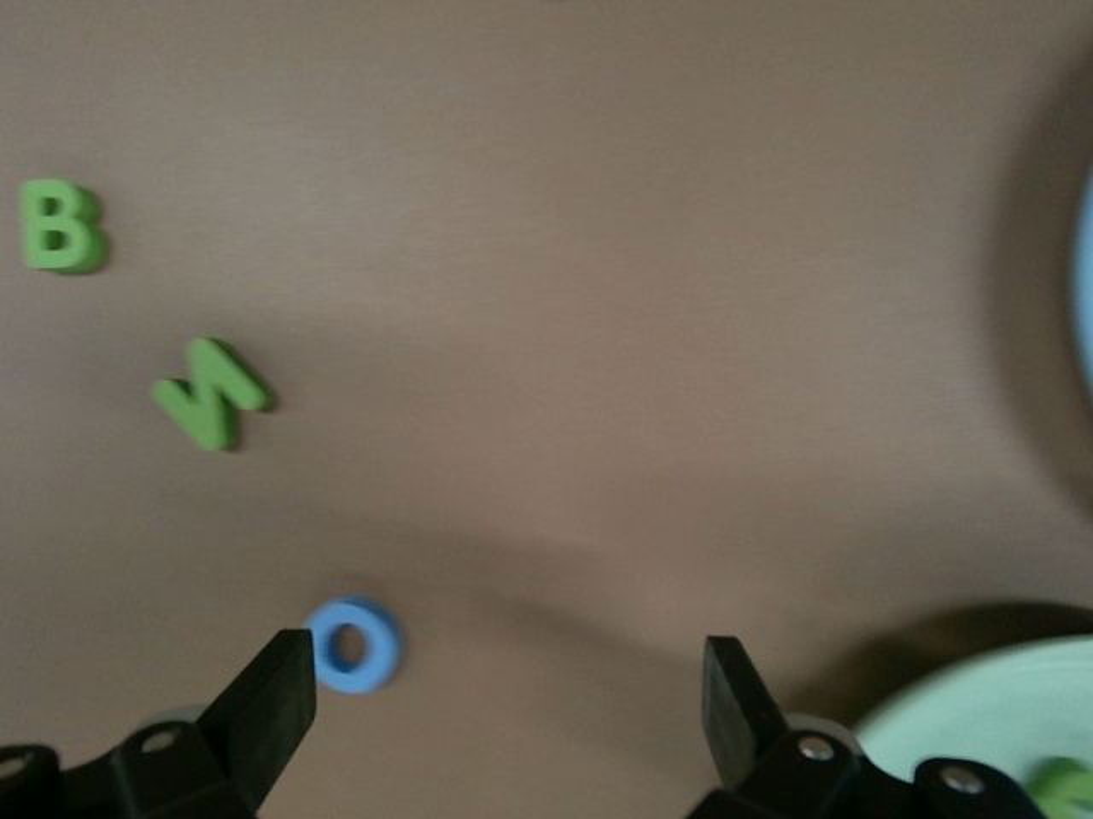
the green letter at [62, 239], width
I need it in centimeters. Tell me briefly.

Best guess: 2.5 centimeters.

